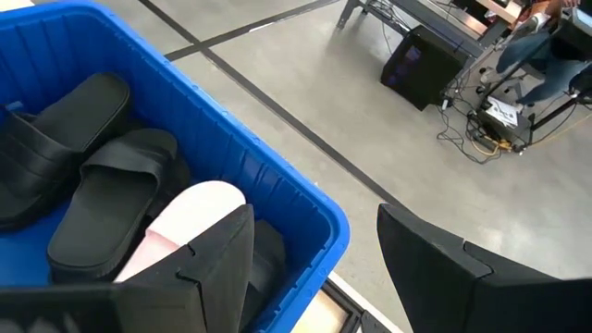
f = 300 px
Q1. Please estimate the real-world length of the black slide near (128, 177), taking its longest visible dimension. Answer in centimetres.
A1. 25.6 cm

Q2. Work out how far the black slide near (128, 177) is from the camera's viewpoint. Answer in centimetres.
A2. 44.3 cm

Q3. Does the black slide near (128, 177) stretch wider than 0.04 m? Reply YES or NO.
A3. YES

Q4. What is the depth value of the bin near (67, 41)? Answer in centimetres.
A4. 48.6 cm

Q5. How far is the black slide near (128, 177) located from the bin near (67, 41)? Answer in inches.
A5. 10.1 in

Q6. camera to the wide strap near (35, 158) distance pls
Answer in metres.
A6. 0.410 m

